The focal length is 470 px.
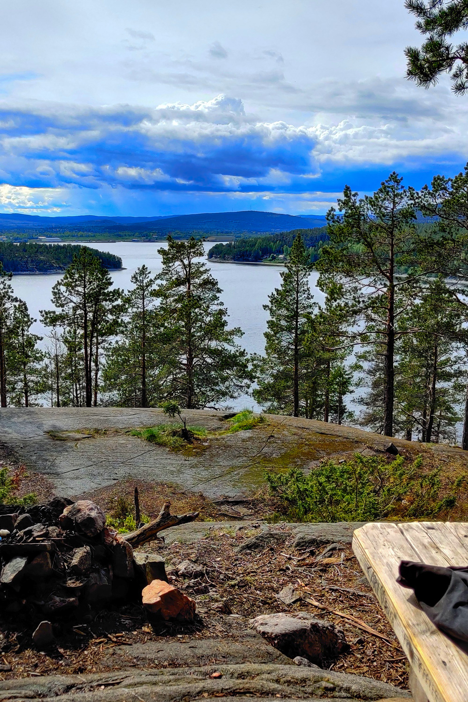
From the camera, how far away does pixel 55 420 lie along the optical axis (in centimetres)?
1596

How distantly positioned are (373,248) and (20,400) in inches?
1267

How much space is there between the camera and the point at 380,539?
2.61 m

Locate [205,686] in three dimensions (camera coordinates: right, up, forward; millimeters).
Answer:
(-153, -1782, 2475)

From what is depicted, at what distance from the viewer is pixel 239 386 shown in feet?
88.2

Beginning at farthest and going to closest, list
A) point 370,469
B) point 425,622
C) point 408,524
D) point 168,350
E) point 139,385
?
point 139,385 > point 168,350 > point 370,469 > point 408,524 > point 425,622

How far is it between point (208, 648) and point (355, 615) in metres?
1.42

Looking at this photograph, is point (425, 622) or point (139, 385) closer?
point (425, 622)

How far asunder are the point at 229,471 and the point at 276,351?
1723cm

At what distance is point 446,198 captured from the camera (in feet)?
46.5

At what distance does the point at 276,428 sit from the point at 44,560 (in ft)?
39.0

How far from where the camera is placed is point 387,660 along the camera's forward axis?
318 cm

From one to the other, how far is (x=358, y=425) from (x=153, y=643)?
104ft

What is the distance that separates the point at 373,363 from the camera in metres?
36.3

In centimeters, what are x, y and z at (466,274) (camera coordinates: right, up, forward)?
(762, 249, 1529)

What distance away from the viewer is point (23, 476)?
11.2 metres

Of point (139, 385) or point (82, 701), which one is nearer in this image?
point (82, 701)

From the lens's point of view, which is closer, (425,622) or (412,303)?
(425,622)

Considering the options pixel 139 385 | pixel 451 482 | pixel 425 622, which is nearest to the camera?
pixel 425 622

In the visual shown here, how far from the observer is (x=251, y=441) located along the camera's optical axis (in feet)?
44.6

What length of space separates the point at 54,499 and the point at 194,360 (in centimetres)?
2366

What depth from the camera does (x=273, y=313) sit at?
2753 cm

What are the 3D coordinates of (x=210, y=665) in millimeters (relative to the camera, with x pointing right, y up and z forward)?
(-140, -1865, 2768)
